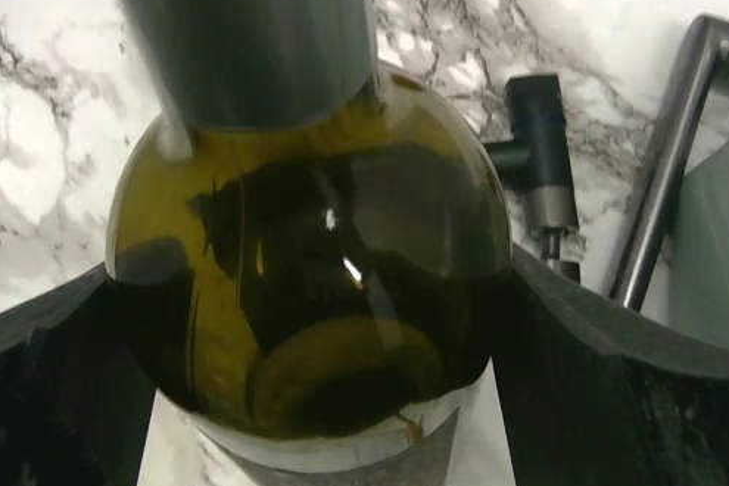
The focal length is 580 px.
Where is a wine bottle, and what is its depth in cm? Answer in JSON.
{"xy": [310, 254], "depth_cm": 8.8}
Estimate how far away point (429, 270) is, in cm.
9.4
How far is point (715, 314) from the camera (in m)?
0.203
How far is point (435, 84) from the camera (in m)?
0.294
